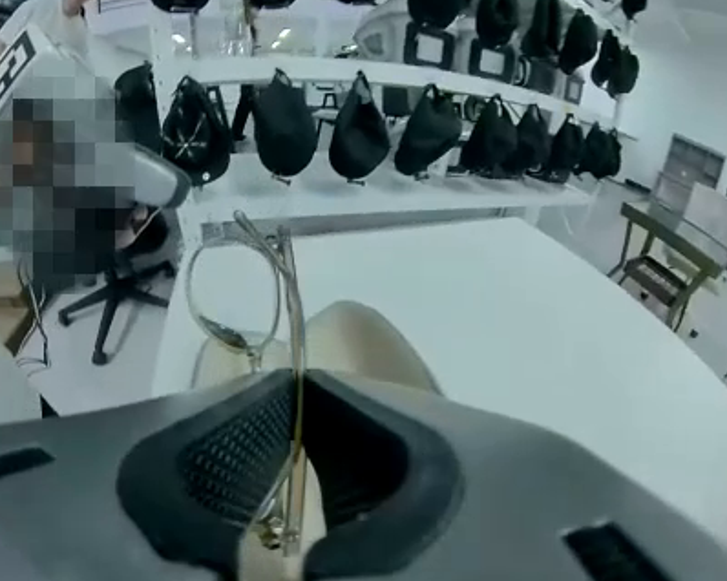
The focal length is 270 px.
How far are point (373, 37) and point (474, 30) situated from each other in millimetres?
383

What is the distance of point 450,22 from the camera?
51.7 centimetres

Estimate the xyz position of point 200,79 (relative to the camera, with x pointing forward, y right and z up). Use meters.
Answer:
(0.406, -0.339, 0.445)

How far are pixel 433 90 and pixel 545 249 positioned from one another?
1.617 feet

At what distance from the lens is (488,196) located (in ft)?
3.197

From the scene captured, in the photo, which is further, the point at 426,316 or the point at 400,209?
the point at 400,209

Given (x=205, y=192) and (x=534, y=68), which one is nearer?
(x=205, y=192)

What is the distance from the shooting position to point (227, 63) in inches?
16.15

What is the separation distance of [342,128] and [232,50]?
1.092 ft

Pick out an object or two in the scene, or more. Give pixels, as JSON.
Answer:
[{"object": "glasses case", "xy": [360, 335]}]

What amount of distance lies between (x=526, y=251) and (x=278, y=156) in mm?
526

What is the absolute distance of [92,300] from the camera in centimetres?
86.6

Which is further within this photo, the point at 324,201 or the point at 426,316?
the point at 324,201

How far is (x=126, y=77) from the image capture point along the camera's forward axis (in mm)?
608

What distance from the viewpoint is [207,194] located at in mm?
632

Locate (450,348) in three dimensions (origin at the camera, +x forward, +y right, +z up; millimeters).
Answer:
(268, 82, -55)

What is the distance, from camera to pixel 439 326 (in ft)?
0.937

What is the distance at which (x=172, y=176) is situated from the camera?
14.7 centimetres
